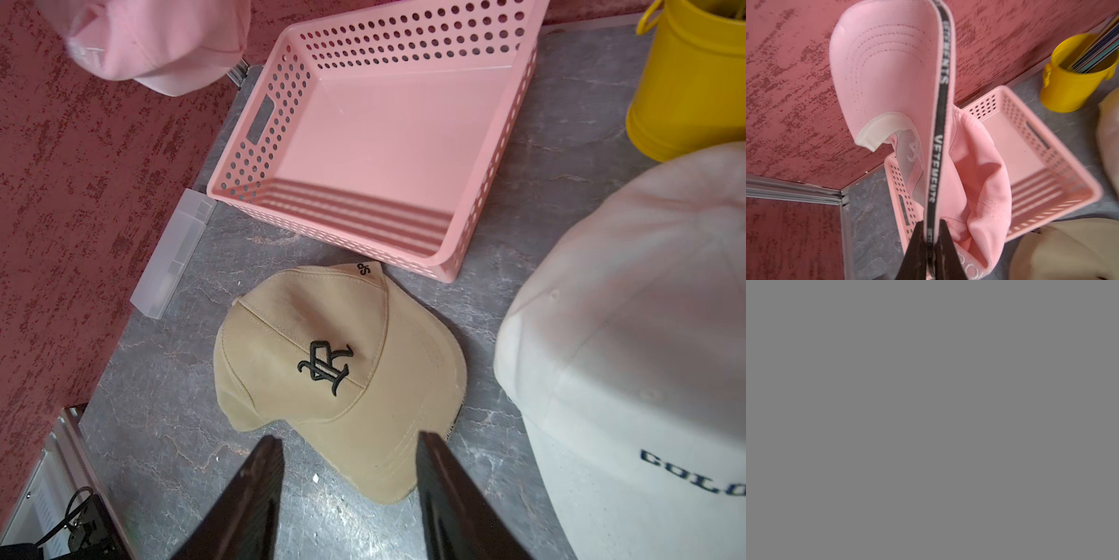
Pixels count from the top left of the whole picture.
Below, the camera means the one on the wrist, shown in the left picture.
- From the tips of the fingers, how far is it to the tan cap at pixel 339,340? Answer in a sentence.
- The gap is 19.0 cm.
